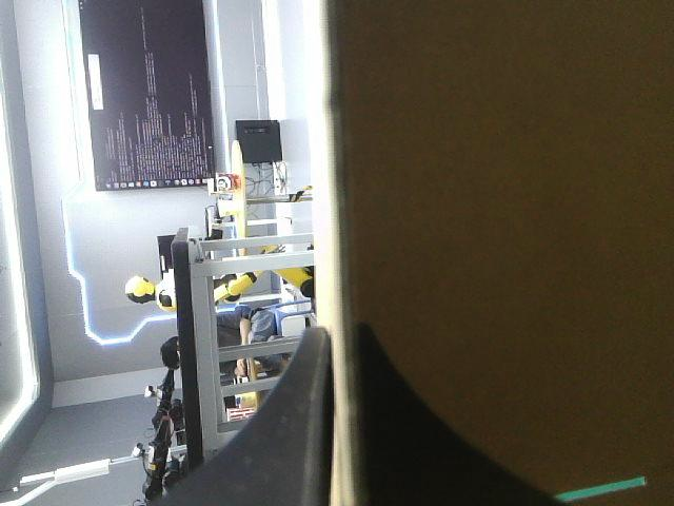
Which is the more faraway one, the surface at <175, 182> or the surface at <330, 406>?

The surface at <175, 182> is the farther one.

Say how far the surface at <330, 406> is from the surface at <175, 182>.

672cm

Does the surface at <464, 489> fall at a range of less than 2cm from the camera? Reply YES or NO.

NO

